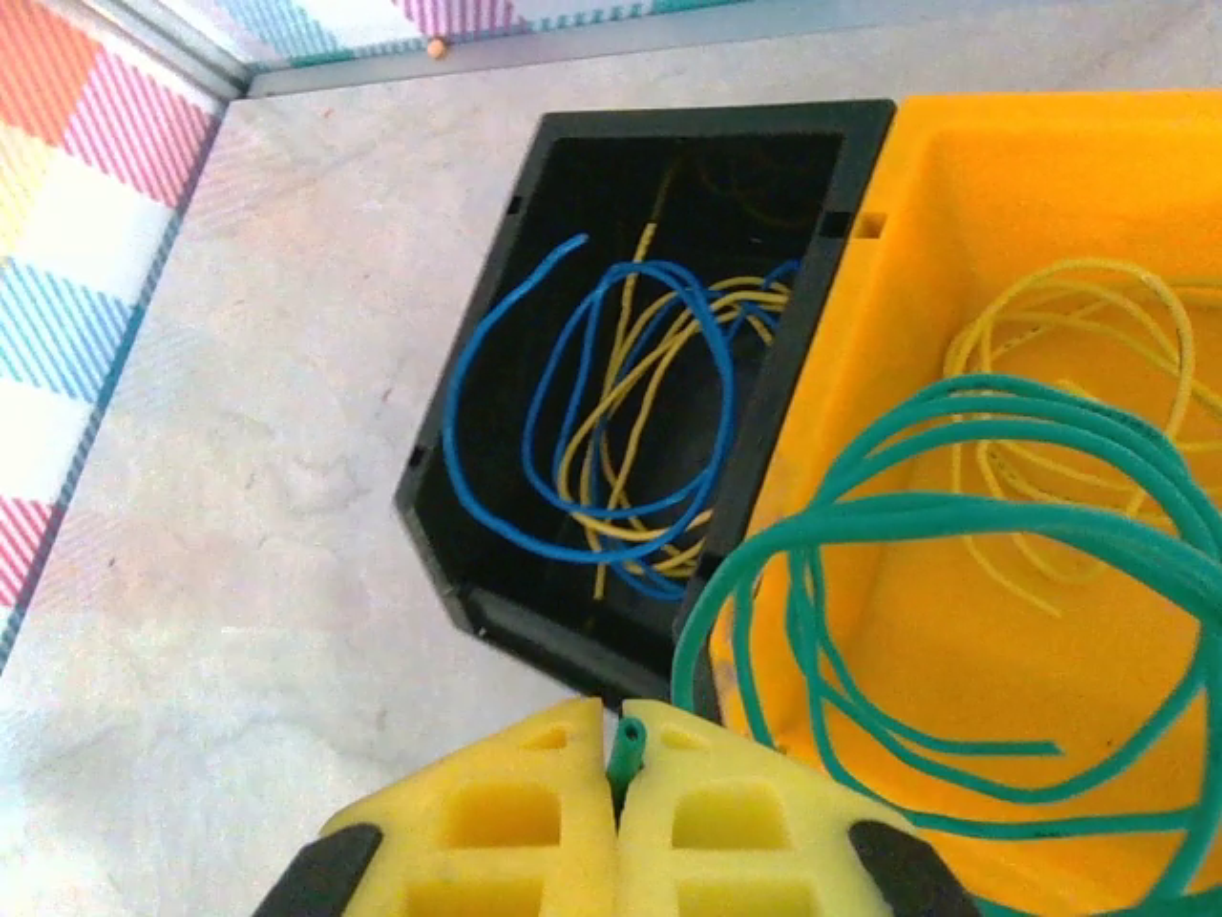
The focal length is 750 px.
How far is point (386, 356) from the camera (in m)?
0.395
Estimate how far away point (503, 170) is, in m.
0.381
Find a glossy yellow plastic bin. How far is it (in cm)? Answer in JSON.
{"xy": [995, 186], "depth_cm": 18.1}
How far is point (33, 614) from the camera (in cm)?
54.7
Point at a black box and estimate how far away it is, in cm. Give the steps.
Pixel: (596, 167)
Edge pixels: (514, 654), (726, 110)
Apparent size = sqrt((726 - 514)**2 + (654 - 110)**2) = 584 px
True size ~ 18.5 cm
Distance from the camera = focal length * true size / apparent size = 750 * 18.5 / 584 = 23.8 cm
